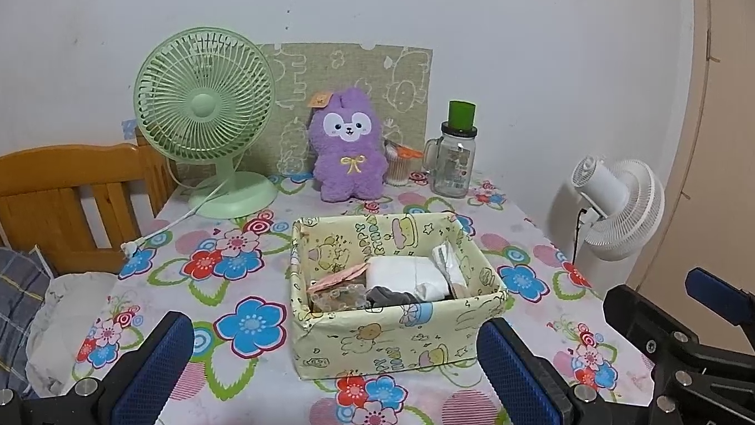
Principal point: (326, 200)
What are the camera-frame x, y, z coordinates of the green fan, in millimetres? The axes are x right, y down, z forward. (-179, -176, 429)
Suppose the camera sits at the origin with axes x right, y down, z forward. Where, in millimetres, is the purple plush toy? (24, -159, 613)
